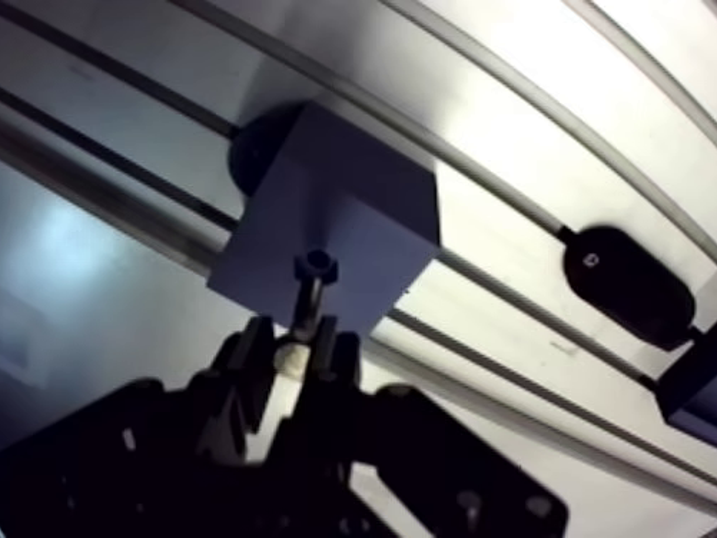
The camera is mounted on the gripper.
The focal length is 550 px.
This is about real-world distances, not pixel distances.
How much is the distance from the point at [450, 96] to the point at [563, 399]? Answer: 235mm
How much is the distance from the point at [530, 341] to the point at [327, 33]? Answer: 216mm
How much is the distance from the point at [597, 409] to the point at [647, 488]? Answer: 123mm
